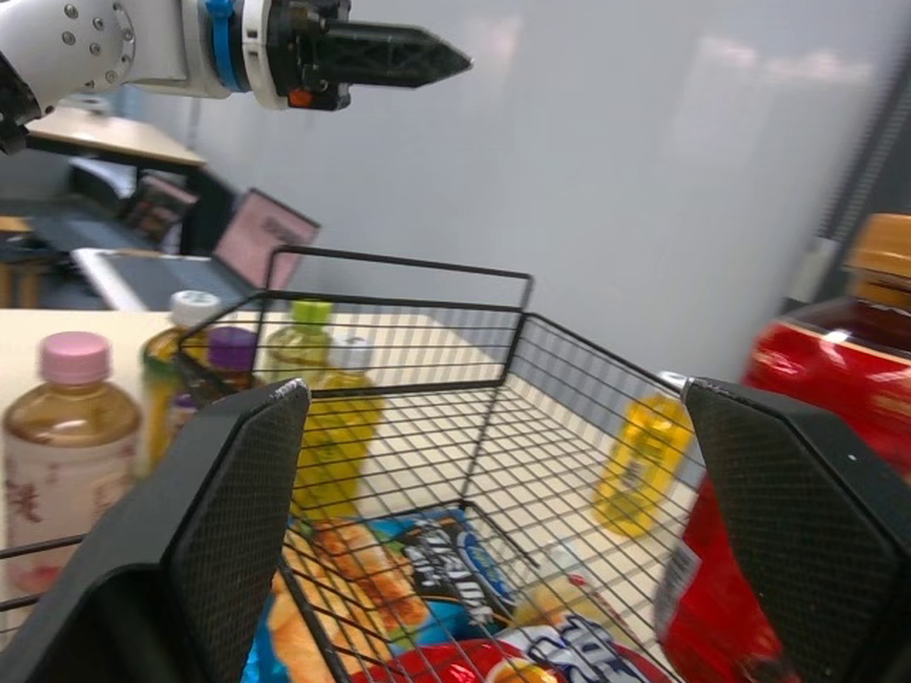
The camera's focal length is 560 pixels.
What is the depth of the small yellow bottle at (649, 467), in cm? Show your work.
Real size ≈ 5.7 cm
Edge pixels: (612, 451), (672, 477)
Size in pixels = √((672 − 612)² + (477 − 451)²) = 65 px
Distance from the camera = focal length × real size / size in pixels = 560 × 5.7 / 65 = 49.1 cm
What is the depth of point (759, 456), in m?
0.080
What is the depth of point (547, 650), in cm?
24.4
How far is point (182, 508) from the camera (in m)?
0.060
